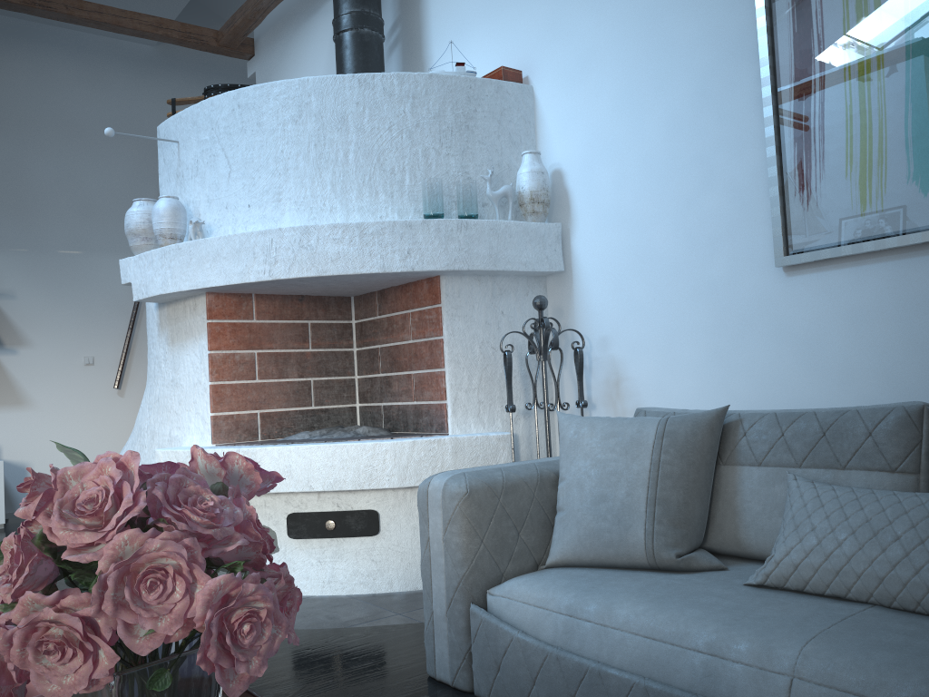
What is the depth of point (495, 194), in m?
3.609
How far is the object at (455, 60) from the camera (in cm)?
386.5
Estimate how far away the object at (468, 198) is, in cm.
359.5
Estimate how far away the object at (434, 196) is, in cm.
353.8
